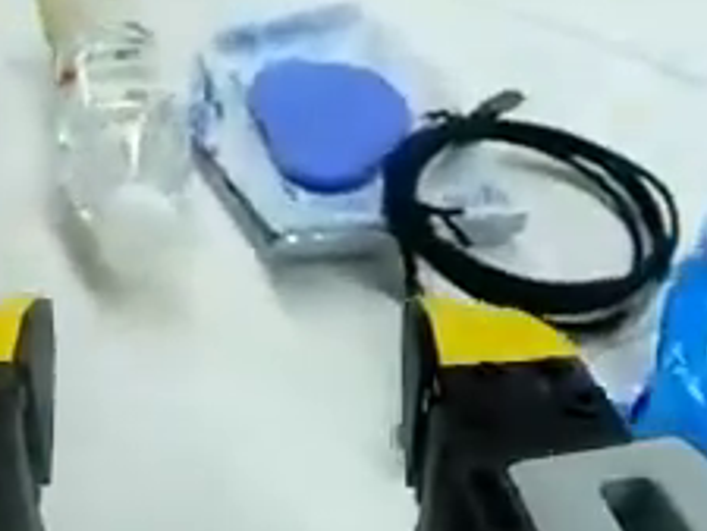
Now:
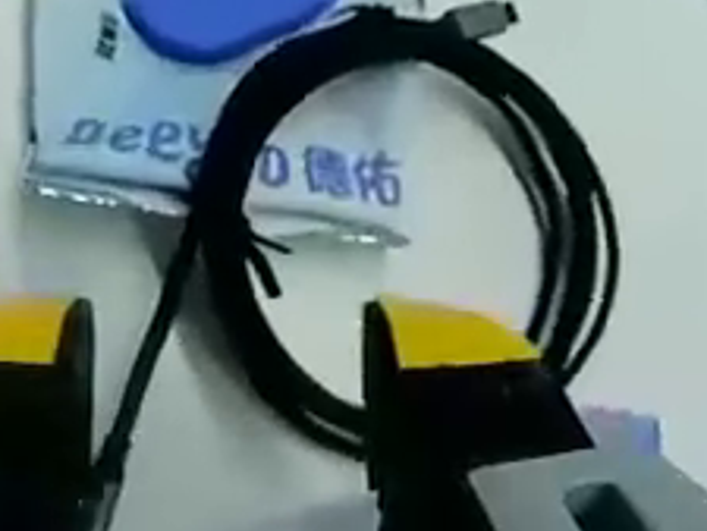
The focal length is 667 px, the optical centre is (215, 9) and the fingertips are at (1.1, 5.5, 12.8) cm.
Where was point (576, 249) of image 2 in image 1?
[642, 201]
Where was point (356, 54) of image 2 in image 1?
[441, 142]
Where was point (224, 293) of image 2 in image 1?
[450, 271]
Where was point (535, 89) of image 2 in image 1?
[564, 134]
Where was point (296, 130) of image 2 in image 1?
[427, 191]
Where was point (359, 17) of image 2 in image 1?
[435, 121]
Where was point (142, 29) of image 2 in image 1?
[303, 183]
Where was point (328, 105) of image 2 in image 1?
[438, 176]
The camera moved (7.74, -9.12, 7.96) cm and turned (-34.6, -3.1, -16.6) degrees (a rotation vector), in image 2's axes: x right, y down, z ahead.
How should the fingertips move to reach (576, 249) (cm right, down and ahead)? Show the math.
Match in image 1: (642, 201)
Lens distortion: too large to triangulate
Depth by eye ~ 17.4 cm
Right of the camera ~ 11.1 cm
Down from the camera ~ 7.4 cm
Offset = (right, down, depth) - fingertips = (11.1, 7.4, 17.4) - (1.1, 5.5, 12.8) = (10.0, 1.9, 4.6) cm
Would the fingertips close on that exact spot? no
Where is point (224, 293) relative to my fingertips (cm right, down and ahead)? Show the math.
Match in image 1: (450, 271)
Lens distortion: large, but it has little effect on this depth
Without the rotation = (450, 271) rotated by (34.6, 3.1, 16.6) degrees = (450, -82)
Parallax in y = -82 - 293 = -375 px
Pixels from centre = -82 - 9 = -91 px
Depth = (focal length * move down - pixels from centre * move ahead) / parallax = (667 * (-9.12) - (-91) * 7.96) / (-375) = (-6083.04 - (-724.36)) / (-375) = -5358.68 / (-375) = 14.3 cm
Right of the camera ~ 0.2 cm
Down from the camera ~ 6.5 cm
Offset = (right, down, depth) - fingertips = (0.2, 6.5, 14.3) - (1.1, 5.5, 12.8) = (-0.9, 1.0, 1.5) cm
Would the fingertips close on that exact spot? no
